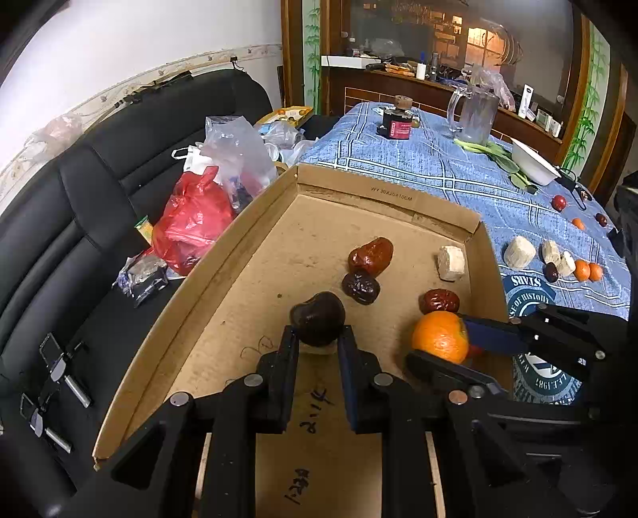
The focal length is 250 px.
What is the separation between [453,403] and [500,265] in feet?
0.716

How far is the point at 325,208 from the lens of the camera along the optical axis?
0.249 m

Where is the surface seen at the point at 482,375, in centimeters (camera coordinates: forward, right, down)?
(8.5, 7.4, 4.8)

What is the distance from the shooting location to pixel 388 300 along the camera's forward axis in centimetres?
17.7

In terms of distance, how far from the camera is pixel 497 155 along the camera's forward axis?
386 millimetres

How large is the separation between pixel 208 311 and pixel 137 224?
0.747m

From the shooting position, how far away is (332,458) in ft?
0.345

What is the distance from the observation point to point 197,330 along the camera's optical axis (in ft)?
0.479

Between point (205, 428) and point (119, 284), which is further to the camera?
point (119, 284)

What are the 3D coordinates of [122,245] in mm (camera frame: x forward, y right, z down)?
(615, -645, -77)

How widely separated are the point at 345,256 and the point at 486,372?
14.5cm

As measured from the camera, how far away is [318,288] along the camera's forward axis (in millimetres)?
181

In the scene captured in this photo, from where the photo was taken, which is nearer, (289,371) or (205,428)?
(205,428)

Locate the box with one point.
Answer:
(439, 207)

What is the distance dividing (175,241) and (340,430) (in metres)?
0.554

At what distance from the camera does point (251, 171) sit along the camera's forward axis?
0.641 meters

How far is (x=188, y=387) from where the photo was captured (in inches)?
4.90

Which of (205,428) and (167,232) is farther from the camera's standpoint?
(167,232)
